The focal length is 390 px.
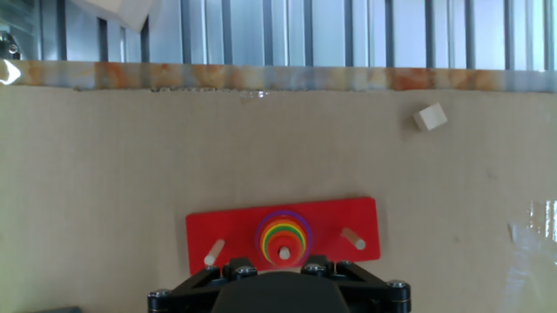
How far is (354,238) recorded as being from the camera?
32.3 cm

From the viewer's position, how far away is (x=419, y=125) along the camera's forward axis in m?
0.378

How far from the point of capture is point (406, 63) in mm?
393

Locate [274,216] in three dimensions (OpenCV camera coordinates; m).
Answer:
(-0.007, 0.051, 0.362)

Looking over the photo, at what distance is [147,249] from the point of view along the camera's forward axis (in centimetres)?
38.3

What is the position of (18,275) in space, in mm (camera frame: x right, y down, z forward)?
(-255, 110, 381)

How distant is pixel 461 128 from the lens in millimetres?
389

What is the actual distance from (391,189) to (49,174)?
332mm

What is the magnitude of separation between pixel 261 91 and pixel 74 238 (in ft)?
0.755

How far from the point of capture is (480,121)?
389mm

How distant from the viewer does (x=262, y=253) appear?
0.356 m

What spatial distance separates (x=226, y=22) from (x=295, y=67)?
0.266 ft

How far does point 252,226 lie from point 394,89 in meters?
0.194

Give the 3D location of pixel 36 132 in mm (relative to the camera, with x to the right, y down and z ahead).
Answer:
(-236, -28, 379)

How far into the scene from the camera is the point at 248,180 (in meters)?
0.384

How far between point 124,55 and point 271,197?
0.662 feet

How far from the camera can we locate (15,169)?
379 millimetres

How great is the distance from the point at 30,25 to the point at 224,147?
0.221 meters
